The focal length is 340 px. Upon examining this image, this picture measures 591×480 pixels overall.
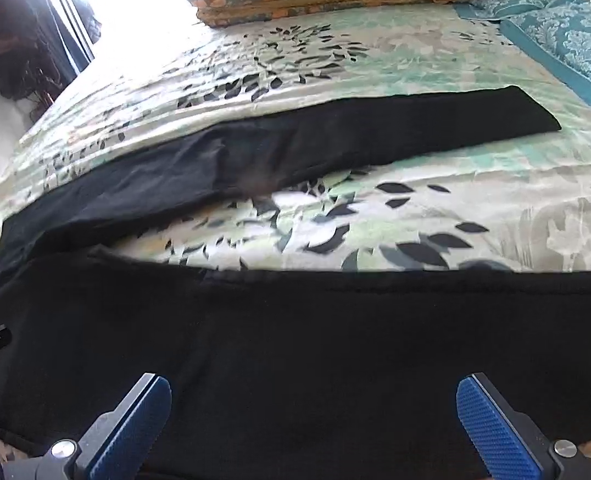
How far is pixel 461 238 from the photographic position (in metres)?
0.270

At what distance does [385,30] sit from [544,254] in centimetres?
68.1

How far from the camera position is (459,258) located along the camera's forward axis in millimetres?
258

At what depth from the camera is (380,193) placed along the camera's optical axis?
1.072 feet

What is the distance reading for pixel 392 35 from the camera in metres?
0.653

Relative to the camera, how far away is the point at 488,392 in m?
0.089

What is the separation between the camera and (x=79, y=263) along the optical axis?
30.0cm

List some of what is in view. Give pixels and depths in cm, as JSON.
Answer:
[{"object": "leaf-print sheet", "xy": [417, 219], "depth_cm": 29.4}]

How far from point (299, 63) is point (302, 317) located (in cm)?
55.5

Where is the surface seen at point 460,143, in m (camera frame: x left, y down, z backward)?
(-0.195, -0.122, -0.363)

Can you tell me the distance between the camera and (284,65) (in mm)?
621

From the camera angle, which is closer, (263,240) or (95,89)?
(263,240)

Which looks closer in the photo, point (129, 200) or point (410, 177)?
point (410, 177)

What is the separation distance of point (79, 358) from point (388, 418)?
0.867 feet

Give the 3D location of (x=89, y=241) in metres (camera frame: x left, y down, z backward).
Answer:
(0.232, -0.004, -0.331)

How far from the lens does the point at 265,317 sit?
25.0cm

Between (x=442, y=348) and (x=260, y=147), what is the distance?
0.315m

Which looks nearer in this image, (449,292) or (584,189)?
(449,292)
